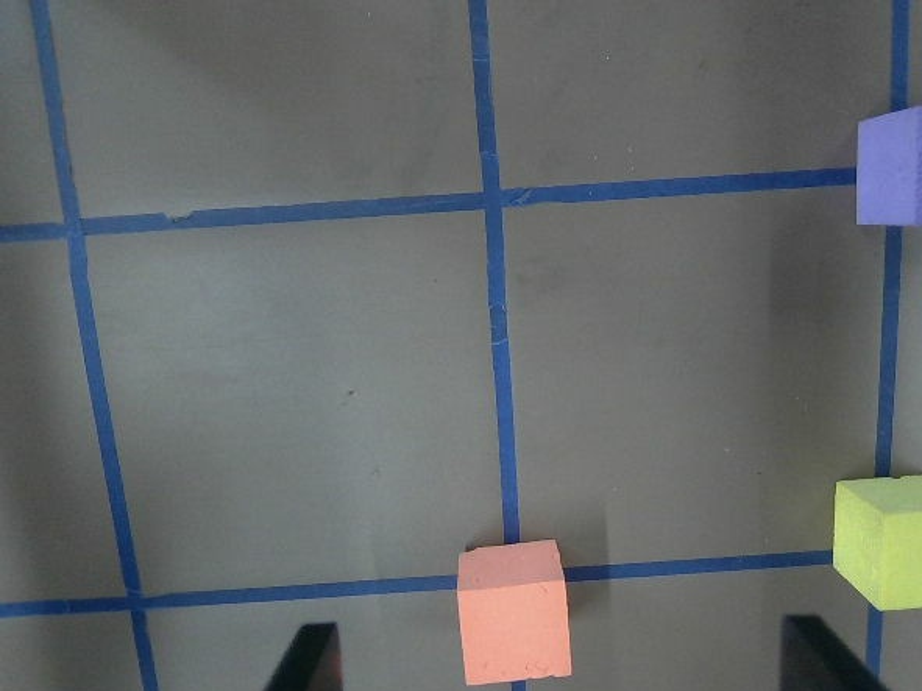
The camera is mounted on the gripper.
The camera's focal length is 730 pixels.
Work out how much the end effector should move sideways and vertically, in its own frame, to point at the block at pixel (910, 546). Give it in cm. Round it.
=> Right: 21 centimetres / down: 7 centimetres.
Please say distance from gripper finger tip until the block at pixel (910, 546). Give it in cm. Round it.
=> 33 centimetres.
